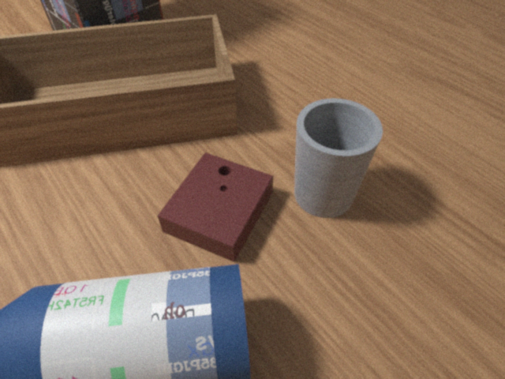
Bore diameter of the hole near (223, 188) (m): 0.005 meters
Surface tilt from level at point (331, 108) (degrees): 87°
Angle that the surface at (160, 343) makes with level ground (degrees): 29°
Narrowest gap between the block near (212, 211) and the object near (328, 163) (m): 0.015 meters
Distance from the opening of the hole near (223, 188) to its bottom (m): 0.004 meters
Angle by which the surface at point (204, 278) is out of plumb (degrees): 62°
